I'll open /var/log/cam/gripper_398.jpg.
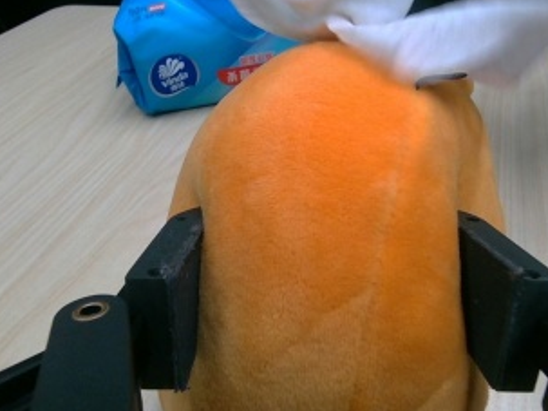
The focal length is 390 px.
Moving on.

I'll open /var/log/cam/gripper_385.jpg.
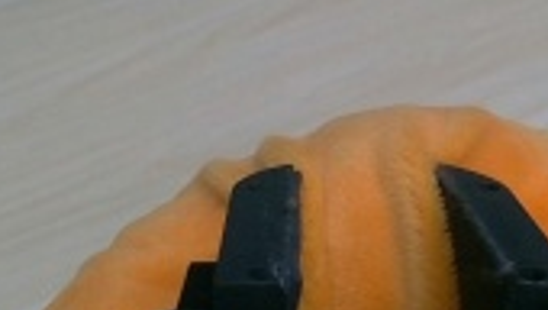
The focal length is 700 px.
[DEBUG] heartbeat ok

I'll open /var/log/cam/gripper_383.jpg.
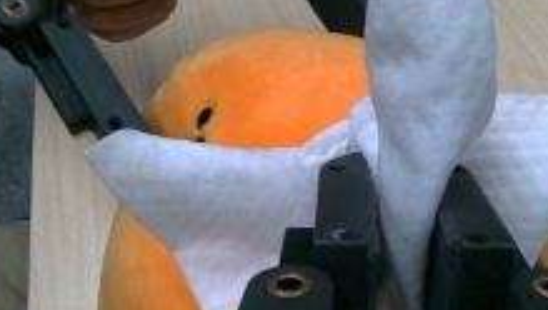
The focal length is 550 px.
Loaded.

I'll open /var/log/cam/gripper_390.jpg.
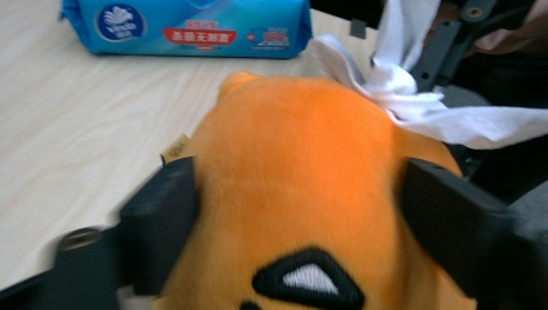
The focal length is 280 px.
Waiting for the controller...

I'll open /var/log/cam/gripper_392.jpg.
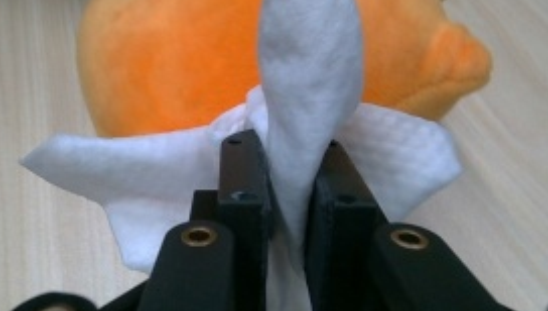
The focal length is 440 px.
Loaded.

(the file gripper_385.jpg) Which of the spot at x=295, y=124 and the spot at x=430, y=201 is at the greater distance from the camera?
The spot at x=295, y=124.

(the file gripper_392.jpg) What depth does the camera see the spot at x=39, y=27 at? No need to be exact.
9 in.

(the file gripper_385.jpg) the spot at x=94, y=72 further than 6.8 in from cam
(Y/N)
Y.

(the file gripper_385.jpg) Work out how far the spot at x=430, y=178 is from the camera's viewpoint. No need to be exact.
4 in.

